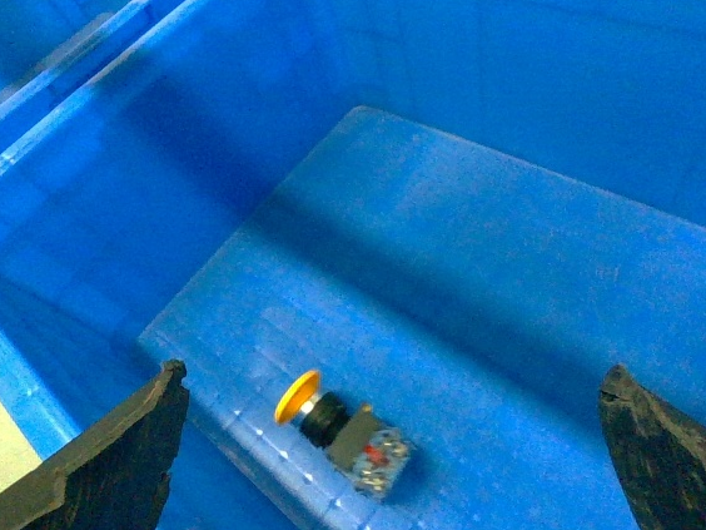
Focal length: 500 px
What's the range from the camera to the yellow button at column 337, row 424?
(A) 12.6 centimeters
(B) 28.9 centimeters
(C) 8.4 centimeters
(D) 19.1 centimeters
B

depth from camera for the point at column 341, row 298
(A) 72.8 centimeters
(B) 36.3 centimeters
B

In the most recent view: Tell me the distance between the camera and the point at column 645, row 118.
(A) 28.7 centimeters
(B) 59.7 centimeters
A

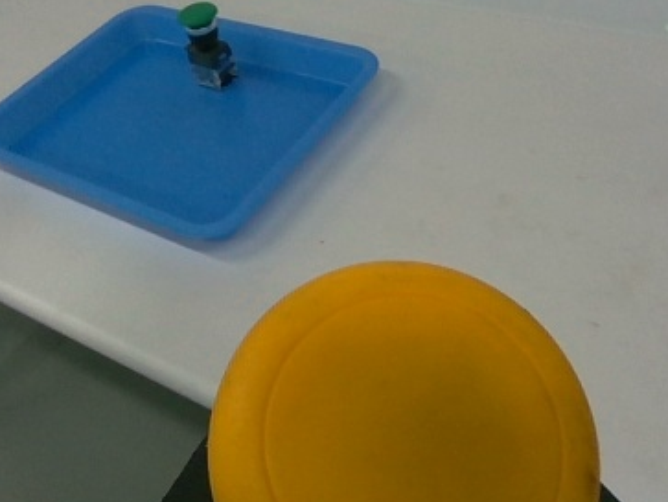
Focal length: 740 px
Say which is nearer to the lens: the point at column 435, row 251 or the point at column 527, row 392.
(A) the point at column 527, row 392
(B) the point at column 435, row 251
A

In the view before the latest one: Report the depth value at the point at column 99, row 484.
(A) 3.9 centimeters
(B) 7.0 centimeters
B

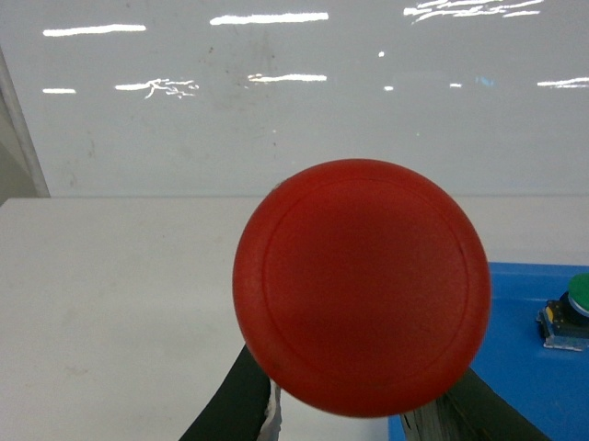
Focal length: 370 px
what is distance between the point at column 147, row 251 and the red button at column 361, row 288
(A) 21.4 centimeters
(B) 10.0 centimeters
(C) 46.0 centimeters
C

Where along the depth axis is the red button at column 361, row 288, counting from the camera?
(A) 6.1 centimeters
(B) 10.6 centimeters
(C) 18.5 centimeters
A

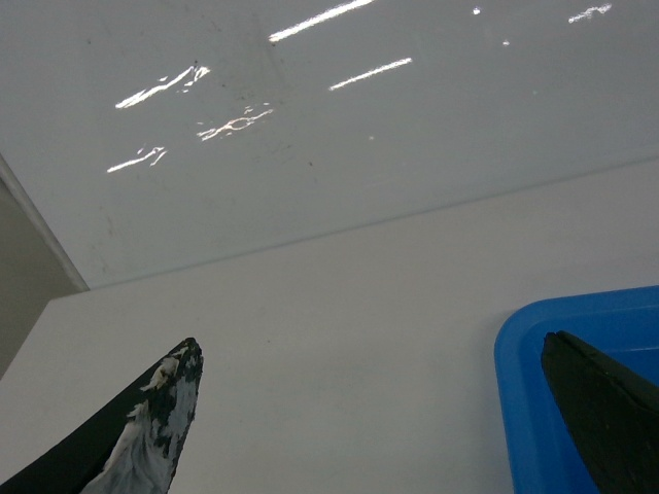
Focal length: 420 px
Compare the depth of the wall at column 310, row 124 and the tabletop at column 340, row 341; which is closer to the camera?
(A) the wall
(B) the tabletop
B

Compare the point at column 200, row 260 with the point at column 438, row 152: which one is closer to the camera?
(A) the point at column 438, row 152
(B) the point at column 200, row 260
A

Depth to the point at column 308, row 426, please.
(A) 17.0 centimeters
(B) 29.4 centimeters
B

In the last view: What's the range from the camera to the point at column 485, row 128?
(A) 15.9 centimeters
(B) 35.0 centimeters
B

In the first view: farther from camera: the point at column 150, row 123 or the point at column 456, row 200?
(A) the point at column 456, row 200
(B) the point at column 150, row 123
A

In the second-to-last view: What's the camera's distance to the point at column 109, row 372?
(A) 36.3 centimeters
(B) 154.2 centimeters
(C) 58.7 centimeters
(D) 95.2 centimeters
A

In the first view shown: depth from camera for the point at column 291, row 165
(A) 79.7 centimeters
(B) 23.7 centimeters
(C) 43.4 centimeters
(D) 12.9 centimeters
C

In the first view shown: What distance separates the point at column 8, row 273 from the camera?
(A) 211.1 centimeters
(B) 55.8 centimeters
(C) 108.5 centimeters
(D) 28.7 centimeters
D

